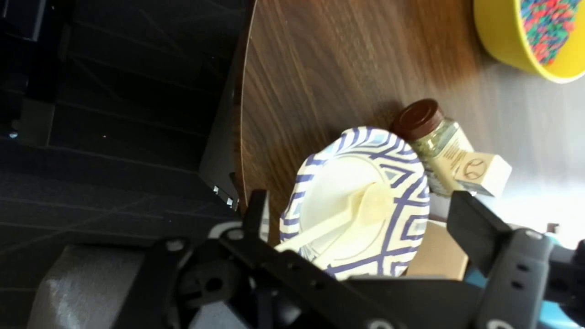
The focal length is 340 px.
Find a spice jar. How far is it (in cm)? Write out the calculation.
Position in the image: (440, 148)
Endpoints: (410, 104), (455, 173)
Apparent size = sqrt((455 - 410)^2 + (173 - 104)^2) = 82 px
Actual size: about 7.6 cm
Depth = focal length * actual size / apparent size = 340 * 7.6 / 82 = 31.5 cm
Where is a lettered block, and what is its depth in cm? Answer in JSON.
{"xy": [484, 173], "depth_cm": 29.4}
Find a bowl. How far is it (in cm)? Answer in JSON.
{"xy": [408, 196], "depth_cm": 28.1}
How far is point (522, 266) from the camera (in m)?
0.09
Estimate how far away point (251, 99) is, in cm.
26.3
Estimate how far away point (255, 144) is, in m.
0.27
